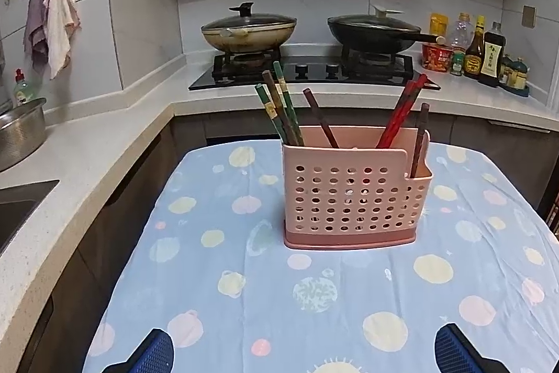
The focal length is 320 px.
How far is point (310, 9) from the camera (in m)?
1.076
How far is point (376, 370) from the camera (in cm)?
29.1
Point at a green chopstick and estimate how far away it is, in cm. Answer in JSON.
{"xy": [261, 88], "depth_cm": 27.7}
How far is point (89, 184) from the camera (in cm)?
44.9
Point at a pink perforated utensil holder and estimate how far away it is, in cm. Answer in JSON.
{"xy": [354, 195], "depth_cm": 37.0}
